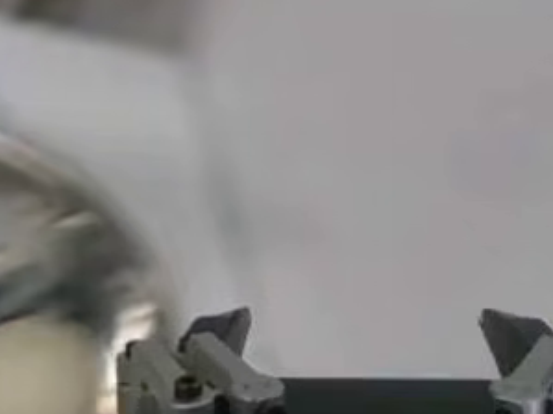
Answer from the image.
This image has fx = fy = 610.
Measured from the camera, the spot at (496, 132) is 39.5 cm away.
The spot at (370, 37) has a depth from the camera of 52.7 cm.
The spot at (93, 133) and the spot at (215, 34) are 22.6 cm apart.
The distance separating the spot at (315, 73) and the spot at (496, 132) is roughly 25.0 cm.
